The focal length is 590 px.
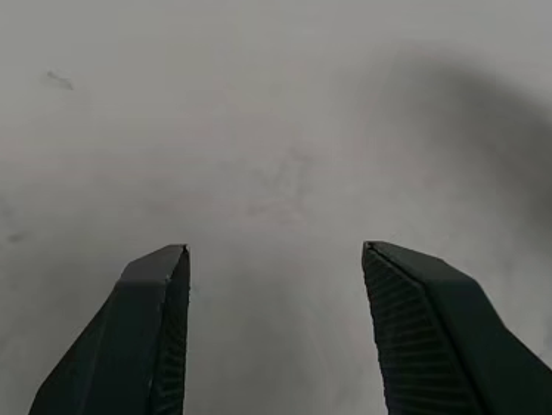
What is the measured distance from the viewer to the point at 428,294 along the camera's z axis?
0.254ft

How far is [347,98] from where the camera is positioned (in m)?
0.184

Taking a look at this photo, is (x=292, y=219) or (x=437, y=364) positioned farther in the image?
(x=292, y=219)

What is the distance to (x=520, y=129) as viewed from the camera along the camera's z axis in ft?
0.626

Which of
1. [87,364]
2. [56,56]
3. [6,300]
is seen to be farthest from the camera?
[56,56]

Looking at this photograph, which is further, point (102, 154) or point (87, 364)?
point (102, 154)

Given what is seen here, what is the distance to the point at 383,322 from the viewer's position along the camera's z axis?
0.094 meters

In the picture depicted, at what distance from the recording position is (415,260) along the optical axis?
0.294 feet

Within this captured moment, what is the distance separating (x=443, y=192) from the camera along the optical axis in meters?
0.169

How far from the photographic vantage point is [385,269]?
9.2 cm

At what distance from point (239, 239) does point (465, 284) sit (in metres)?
0.077

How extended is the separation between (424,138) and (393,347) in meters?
0.103

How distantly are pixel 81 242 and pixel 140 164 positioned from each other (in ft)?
0.097

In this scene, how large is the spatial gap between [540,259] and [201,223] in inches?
3.59

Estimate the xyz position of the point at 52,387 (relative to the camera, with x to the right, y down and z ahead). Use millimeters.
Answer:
(-26, 21, 65)

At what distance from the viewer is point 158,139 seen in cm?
16.1

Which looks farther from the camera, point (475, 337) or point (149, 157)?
point (149, 157)

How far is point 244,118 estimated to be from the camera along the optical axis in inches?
6.79

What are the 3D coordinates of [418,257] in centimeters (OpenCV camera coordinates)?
(2.2, 0.8, 9.2)

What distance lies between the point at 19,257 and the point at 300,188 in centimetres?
7.5

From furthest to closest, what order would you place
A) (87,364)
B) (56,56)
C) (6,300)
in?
(56,56) → (6,300) → (87,364)

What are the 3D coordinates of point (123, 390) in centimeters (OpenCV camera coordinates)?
(-1.7, 2.0, 6.3)
